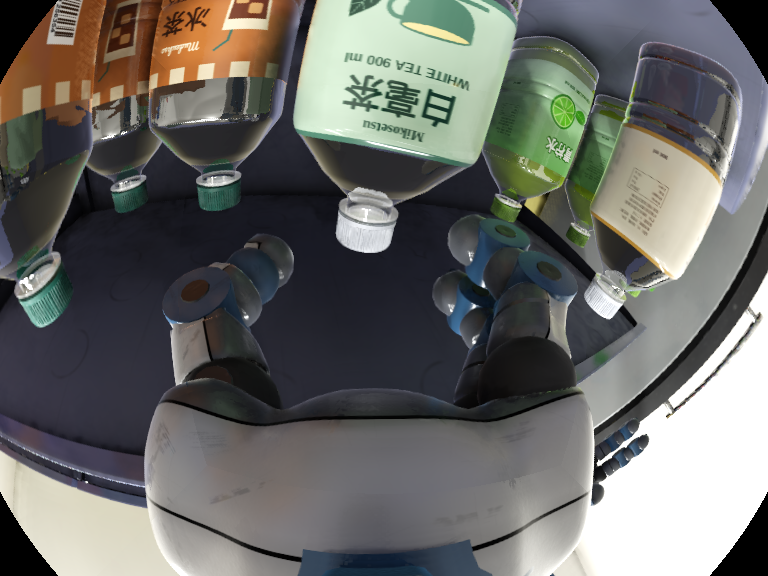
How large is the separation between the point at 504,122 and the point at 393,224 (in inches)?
6.91

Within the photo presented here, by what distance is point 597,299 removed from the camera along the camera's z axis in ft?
0.48

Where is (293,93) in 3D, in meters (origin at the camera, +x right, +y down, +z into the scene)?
(-0.139, -0.299, 0.309)

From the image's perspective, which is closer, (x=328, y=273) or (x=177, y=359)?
(x=177, y=359)

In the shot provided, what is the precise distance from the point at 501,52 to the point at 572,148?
19.1cm

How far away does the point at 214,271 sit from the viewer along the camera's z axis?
77 millimetres

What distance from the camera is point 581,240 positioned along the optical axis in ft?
0.89

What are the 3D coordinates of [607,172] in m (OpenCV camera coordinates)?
(0.144, -0.074, 0.113)

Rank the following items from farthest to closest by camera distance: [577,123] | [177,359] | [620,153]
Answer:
[577,123] → [620,153] → [177,359]

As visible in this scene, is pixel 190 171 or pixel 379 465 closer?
pixel 379 465

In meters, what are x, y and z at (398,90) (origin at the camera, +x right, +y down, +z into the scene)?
(0.005, -0.064, 0.068)

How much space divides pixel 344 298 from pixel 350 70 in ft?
0.63

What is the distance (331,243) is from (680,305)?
2.289 feet

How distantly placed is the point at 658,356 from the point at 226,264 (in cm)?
73.8

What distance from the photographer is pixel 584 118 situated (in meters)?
0.16

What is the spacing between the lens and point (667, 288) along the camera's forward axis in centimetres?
32.7

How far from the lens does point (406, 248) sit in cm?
33.5

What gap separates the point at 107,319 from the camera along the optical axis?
0.455 feet

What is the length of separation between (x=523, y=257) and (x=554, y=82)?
0.20 metres

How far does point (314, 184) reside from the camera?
0.42 metres

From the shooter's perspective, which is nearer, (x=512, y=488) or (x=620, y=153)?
(x=512, y=488)

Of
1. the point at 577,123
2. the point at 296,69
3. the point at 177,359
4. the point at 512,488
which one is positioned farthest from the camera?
the point at 296,69

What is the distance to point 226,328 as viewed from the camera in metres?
0.06
